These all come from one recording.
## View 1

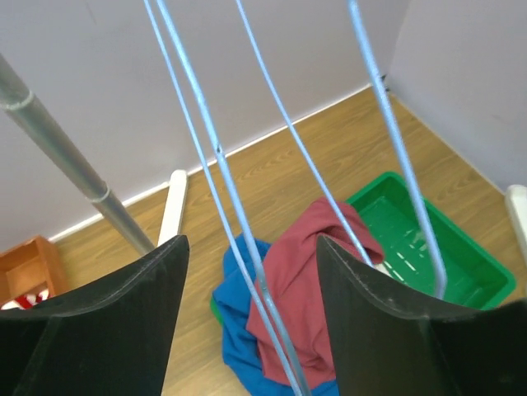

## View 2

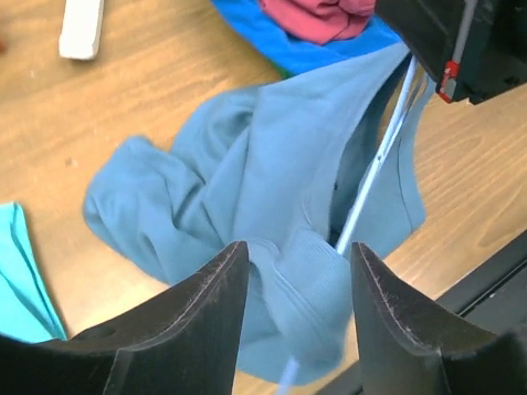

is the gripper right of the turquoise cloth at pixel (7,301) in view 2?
yes

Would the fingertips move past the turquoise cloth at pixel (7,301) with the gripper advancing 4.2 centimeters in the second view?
no

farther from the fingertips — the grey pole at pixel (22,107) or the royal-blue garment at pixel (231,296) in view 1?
the royal-blue garment

